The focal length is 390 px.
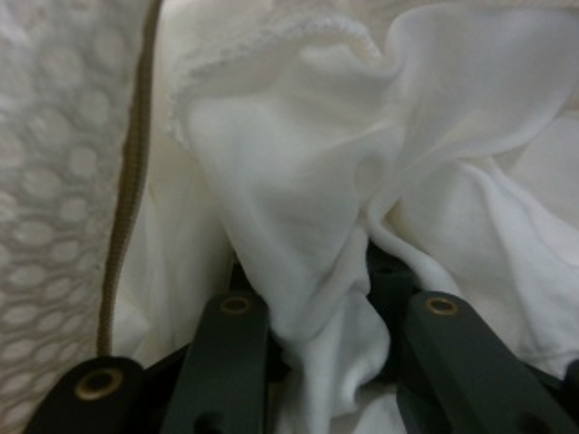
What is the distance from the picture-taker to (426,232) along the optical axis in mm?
93

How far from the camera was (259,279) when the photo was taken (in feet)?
0.253

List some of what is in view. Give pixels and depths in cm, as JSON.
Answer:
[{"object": "white garment", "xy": [460, 136], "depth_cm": 9.3}]

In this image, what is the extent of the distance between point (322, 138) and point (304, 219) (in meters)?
0.019

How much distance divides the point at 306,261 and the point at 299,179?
1.6cm

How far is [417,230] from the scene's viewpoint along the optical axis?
0.094 meters

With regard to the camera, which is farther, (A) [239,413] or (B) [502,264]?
(B) [502,264]

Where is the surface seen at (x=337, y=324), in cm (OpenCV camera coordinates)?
(0.9, 2.1, 7.6)

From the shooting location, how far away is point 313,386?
7.2 cm

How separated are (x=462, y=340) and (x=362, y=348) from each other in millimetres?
20

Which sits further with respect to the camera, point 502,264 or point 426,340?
point 502,264

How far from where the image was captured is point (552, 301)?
0.094m

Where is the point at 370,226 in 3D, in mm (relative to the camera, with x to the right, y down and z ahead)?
(18, 2, 86)

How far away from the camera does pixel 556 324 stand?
0.309ft

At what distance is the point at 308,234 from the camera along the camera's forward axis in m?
0.078

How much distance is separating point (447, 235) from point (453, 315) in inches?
1.05

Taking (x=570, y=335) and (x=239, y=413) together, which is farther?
(x=570, y=335)

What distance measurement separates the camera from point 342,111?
84 millimetres
